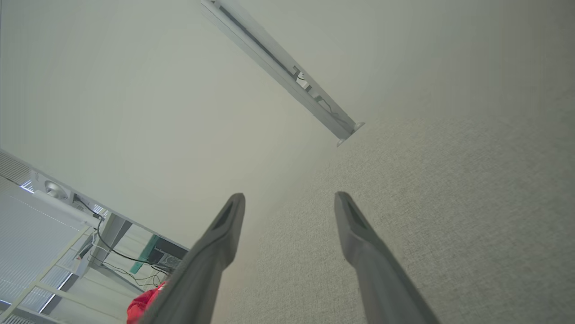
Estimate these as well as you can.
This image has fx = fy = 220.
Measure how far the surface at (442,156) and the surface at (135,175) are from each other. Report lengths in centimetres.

104.4

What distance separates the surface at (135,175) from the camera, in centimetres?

91.2

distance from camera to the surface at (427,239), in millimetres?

182

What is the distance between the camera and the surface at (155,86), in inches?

27.1

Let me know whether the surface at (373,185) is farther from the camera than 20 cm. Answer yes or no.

Yes

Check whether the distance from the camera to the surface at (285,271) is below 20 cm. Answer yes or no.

No

